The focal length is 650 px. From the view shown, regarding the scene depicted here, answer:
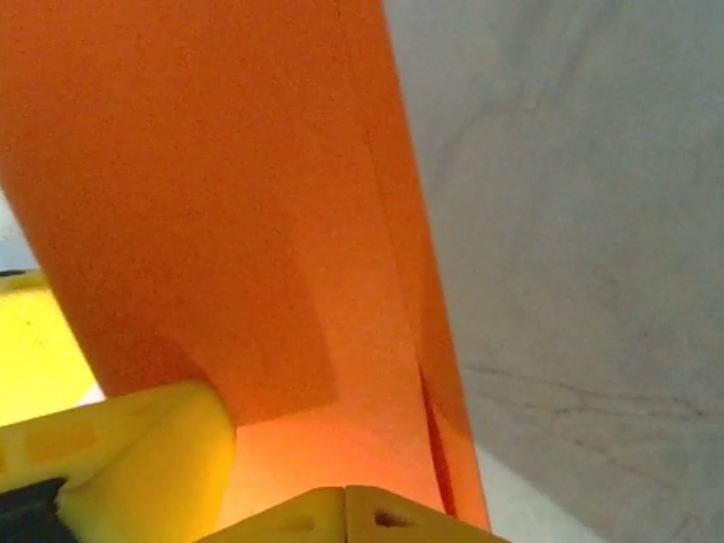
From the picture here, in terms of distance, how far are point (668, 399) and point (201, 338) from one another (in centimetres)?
7.3

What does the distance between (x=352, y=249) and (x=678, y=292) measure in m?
0.043

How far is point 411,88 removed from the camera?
7.3 cm

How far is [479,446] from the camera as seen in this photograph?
0.096 meters

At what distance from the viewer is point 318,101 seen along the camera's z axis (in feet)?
0.272

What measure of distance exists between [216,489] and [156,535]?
0.016 m

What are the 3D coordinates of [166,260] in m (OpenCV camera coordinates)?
(-0.032, -0.002, 0.104)

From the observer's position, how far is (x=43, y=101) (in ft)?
0.314

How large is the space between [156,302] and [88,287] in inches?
0.53

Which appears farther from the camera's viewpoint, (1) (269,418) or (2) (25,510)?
(1) (269,418)

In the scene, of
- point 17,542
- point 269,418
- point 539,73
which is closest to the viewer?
point 539,73

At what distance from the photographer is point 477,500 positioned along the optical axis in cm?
10.2

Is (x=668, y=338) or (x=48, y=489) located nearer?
(x=668, y=338)

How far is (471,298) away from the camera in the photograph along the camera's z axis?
0.270ft

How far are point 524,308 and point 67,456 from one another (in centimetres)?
6.9

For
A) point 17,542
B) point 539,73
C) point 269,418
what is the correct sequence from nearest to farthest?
point 539,73
point 17,542
point 269,418

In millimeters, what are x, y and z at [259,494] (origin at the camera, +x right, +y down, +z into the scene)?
(-20, 44, 126)

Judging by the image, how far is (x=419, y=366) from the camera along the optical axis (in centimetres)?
9.7

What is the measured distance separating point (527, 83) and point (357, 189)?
0.030m

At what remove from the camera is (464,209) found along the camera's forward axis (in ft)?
0.250

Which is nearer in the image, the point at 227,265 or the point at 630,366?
the point at 630,366

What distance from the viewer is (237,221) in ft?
0.315

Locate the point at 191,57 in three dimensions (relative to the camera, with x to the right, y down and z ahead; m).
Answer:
(-0.023, -0.028, 0.085)
